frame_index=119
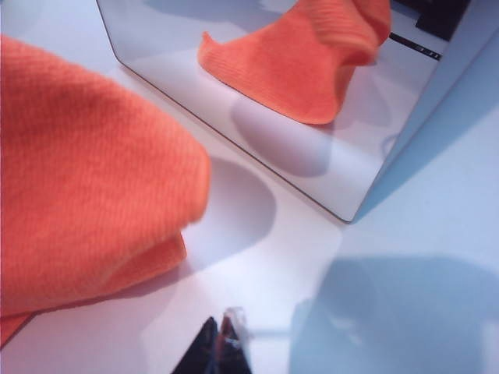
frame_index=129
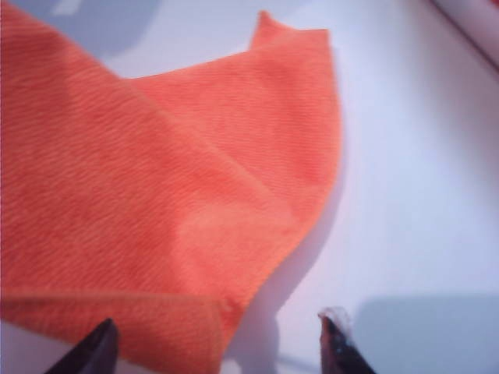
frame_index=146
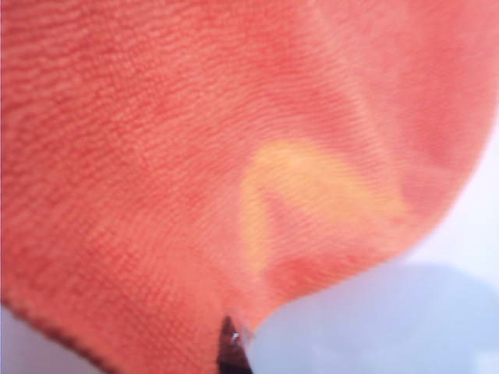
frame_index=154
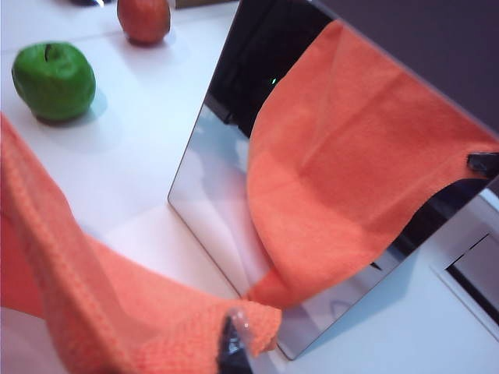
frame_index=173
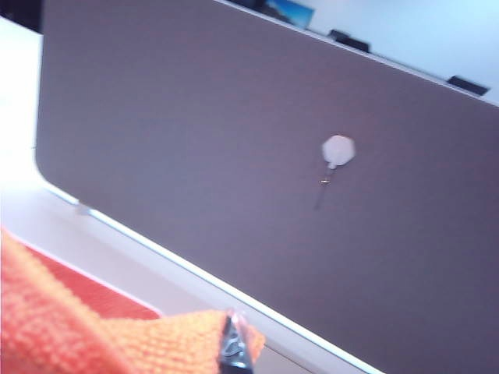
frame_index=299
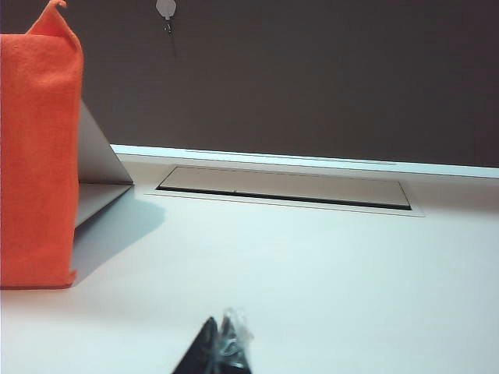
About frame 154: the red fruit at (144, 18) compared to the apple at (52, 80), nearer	the apple
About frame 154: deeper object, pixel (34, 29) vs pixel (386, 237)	pixel (34, 29)
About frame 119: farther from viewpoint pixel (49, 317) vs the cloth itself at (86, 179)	pixel (49, 317)
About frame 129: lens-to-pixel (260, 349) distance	16.8 cm
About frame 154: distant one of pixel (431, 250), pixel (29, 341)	pixel (431, 250)
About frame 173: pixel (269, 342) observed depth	44.9 cm
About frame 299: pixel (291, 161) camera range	62.4 cm
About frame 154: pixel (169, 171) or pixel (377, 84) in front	pixel (377, 84)
